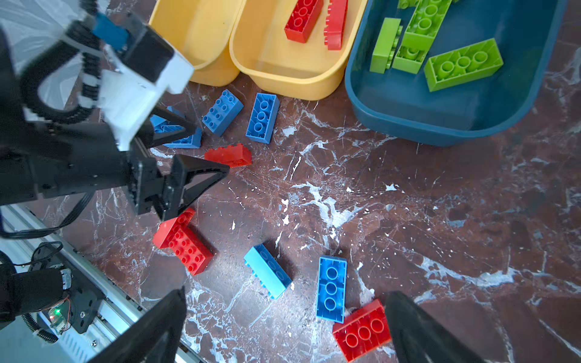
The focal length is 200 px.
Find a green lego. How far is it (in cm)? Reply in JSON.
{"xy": [471, 63], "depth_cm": 23.4}
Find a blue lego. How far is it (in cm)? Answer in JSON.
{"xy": [275, 280], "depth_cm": 25.0}
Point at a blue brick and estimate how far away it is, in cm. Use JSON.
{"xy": [331, 265], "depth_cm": 25.0}
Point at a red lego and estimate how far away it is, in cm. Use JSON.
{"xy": [362, 334], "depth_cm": 22.6}
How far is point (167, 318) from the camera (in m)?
0.080
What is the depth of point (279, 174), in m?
0.301
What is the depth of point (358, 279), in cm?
25.3
